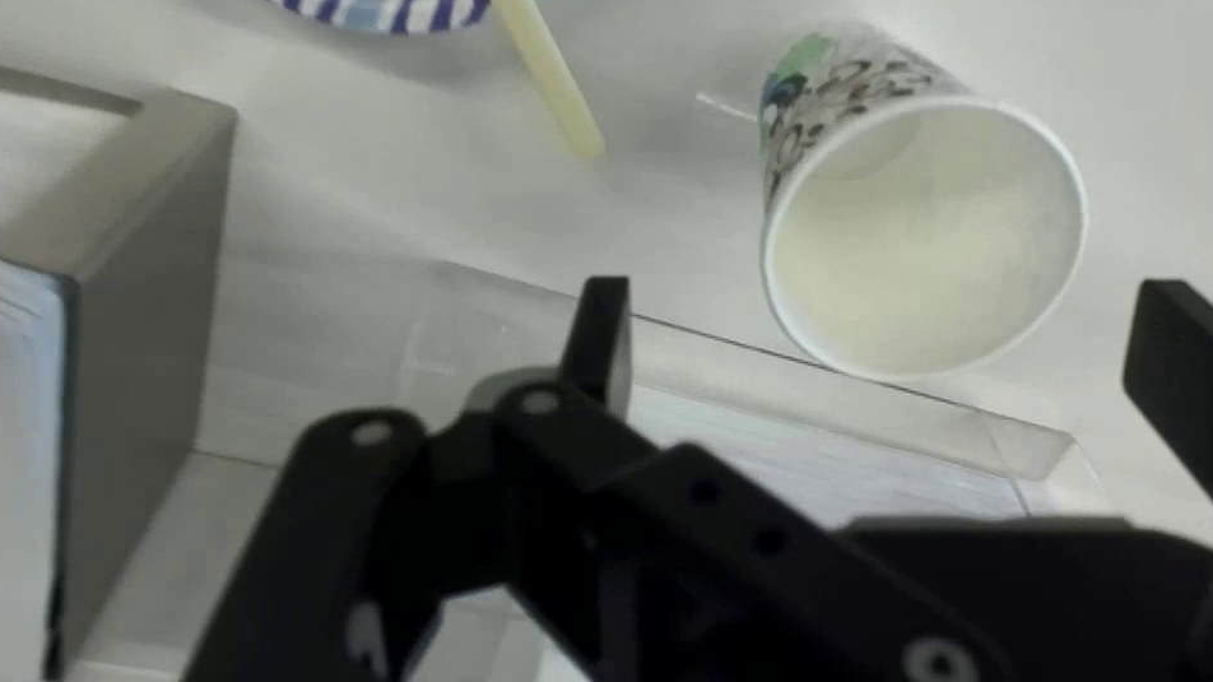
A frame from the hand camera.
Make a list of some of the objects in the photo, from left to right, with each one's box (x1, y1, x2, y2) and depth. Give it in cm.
- clear plastic container: [394, 264, 1112, 525]; 41.4 cm
- white paper cup: [759, 24, 1087, 381]; 30.4 cm

